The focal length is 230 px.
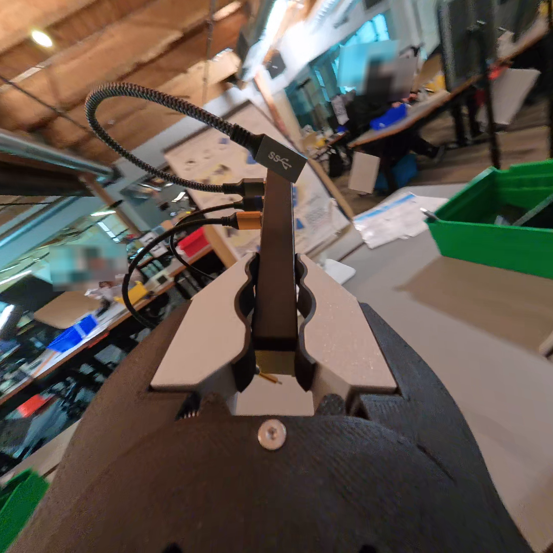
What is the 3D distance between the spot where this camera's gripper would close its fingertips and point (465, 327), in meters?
0.40

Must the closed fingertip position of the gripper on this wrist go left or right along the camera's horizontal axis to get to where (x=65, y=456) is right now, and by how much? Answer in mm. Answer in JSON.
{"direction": "left", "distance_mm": 46}

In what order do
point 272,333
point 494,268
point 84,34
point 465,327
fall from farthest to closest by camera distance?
1. point 84,34
2. point 494,268
3. point 465,327
4. point 272,333

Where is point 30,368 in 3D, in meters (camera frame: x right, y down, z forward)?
(-2.102, 0.783, 1.980)

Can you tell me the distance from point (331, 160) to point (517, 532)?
17.667 feet

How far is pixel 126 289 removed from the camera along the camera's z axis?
0.34m

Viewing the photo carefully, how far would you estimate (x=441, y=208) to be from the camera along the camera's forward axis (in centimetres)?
50.2

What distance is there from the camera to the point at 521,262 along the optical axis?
0.39 m

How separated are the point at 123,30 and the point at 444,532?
5.09 m

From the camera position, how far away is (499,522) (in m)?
0.04

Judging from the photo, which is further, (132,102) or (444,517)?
(132,102)

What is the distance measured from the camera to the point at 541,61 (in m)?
2.55

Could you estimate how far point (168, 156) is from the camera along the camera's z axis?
0.61m

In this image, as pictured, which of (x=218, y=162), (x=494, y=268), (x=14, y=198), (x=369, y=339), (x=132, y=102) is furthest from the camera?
(x=14, y=198)

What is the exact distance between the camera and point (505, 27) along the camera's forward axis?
2.38 meters

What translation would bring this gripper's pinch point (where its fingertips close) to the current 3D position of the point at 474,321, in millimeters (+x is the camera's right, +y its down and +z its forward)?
(324, 89, 227)

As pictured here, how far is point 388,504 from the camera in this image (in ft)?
0.14

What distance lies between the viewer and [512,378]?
0.980 feet

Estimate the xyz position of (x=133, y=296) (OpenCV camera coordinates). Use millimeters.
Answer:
(-1150, 161, 1870)

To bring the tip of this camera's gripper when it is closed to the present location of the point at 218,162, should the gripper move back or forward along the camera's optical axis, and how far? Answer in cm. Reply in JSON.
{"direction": "forward", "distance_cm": 45.1}

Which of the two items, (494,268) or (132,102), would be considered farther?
(132,102)

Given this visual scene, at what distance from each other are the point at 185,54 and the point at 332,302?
626.4 cm

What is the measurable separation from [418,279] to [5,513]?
0.96 metres

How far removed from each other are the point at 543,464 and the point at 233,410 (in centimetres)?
43.1

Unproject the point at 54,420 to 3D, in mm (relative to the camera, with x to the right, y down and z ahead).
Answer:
(-2568, 1670, 2688)

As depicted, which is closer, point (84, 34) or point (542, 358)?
point (542, 358)

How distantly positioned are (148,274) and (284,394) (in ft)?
9.97
